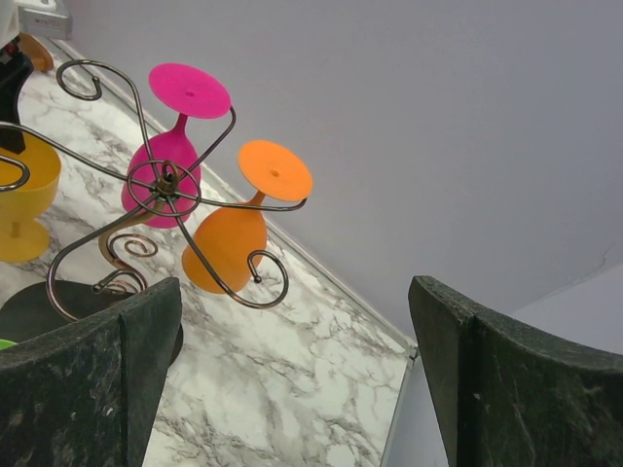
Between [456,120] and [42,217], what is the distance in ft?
2.036

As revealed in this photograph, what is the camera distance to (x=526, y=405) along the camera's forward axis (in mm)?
71

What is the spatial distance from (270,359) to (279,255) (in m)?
0.213

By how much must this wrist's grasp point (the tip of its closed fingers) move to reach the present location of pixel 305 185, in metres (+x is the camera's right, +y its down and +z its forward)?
(-0.001, -0.065, 0.212)

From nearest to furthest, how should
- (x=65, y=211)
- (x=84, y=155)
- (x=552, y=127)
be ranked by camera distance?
(x=552, y=127), (x=65, y=211), (x=84, y=155)

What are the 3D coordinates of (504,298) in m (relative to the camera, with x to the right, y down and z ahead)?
(0.346, 0.114, 0.689)

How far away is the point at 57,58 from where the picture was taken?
73.4cm

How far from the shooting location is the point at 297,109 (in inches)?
25.48

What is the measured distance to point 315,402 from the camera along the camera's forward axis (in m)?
0.629

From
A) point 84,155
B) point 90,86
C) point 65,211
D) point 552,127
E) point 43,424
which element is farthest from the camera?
point 90,86

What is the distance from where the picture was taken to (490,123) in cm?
54.1

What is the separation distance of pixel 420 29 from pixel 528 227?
34.1 cm

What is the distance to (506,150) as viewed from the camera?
0.552m

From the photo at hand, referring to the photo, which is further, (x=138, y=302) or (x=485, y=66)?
(x=485, y=66)

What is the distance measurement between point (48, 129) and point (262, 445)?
2.008ft

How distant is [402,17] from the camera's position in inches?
20.16

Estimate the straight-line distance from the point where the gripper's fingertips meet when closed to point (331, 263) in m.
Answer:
0.661

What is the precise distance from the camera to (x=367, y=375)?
71.6 cm

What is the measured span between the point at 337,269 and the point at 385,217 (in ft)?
0.579

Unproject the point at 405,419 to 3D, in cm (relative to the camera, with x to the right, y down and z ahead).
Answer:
(17.0, 34.1, 70.4)

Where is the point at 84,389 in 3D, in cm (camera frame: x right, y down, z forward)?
(-5.0, 3.4, 8.3)

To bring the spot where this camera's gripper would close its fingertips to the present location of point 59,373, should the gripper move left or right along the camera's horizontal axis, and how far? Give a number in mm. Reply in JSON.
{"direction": "left", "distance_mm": 43}

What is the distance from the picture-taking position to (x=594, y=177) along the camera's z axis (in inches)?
20.69

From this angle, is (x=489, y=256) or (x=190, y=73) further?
(x=489, y=256)

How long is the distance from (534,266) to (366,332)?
331mm

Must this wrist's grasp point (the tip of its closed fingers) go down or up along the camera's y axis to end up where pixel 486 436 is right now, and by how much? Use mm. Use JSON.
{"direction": "down", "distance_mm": 28}

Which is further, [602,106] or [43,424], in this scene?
[602,106]
